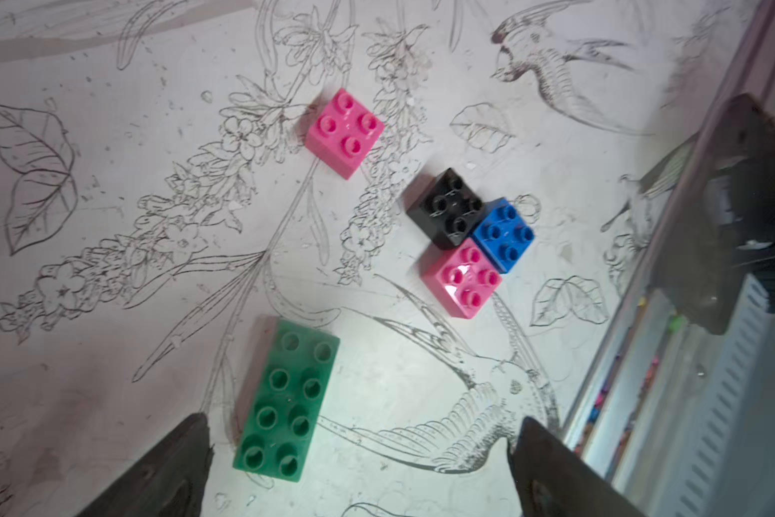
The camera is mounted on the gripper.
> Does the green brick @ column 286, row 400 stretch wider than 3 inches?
Nope
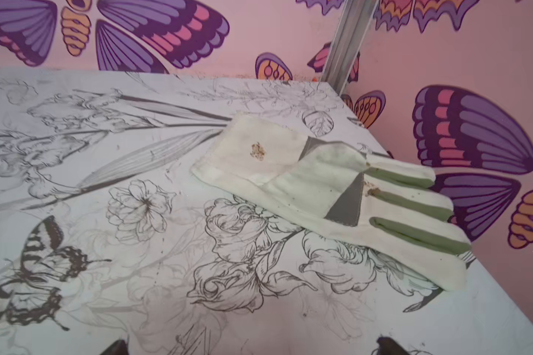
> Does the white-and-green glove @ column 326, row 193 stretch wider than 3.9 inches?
Nope
